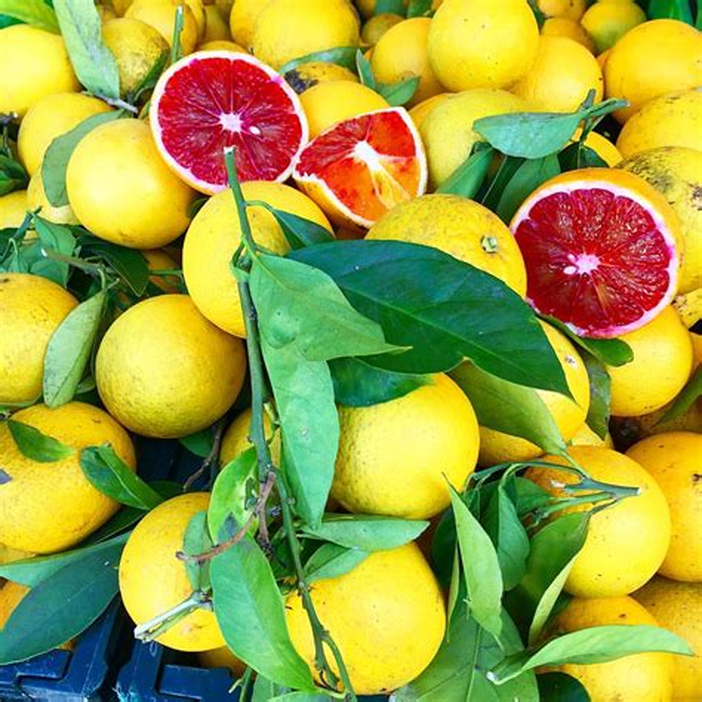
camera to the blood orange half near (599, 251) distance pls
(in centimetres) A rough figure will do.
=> 54 centimetres
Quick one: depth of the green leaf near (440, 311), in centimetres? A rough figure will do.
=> 42 centimetres
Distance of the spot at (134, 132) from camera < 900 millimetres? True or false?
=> true
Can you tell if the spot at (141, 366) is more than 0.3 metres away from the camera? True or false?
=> true
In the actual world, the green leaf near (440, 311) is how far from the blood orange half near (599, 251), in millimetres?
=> 143 millimetres
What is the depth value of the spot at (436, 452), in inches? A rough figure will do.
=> 18 inches
